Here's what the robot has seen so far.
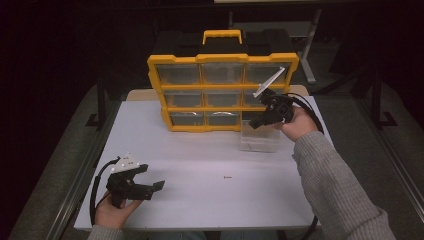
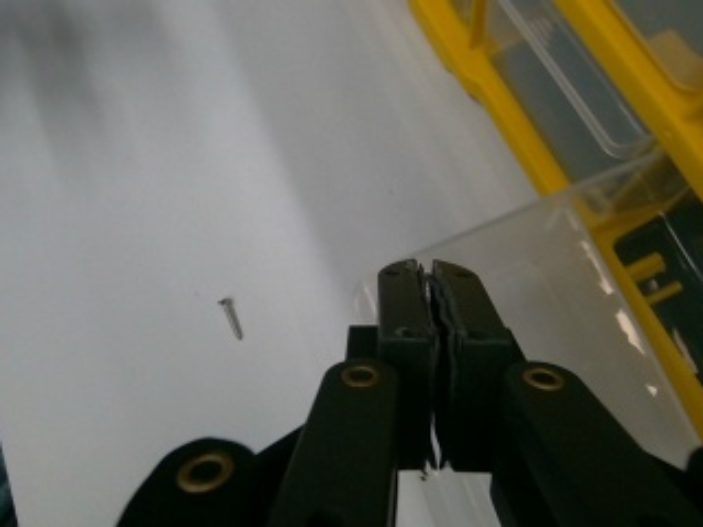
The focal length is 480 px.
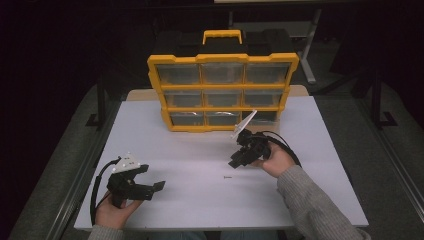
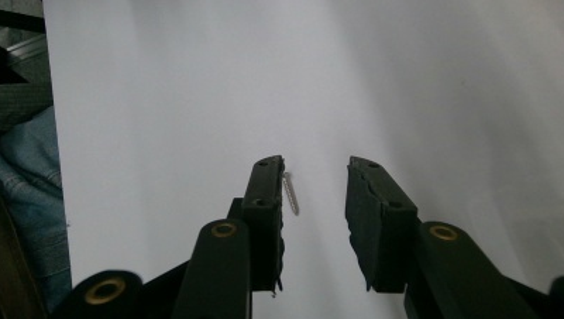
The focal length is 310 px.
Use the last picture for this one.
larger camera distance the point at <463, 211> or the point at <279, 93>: the point at <279, 93>
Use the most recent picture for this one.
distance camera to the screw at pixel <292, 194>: 17.6 centimeters
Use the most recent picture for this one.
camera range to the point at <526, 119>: 16.0 centimeters
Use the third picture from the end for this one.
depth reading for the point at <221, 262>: 28.4 centimeters
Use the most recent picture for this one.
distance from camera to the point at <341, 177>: 17.2 centimeters
